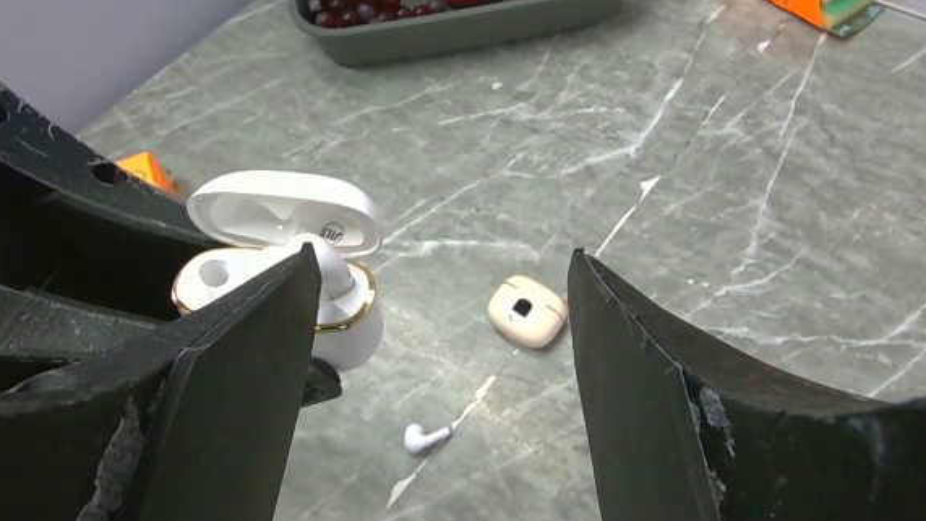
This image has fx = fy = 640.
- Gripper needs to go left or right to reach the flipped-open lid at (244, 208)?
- left
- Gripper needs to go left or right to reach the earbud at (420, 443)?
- left
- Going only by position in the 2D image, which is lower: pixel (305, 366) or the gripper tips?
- pixel (305, 366)
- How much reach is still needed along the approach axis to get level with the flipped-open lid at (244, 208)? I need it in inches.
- approximately 0.9 inches
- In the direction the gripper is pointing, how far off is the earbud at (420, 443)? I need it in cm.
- approximately 6.1 centimeters
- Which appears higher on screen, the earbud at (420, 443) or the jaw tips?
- the jaw tips
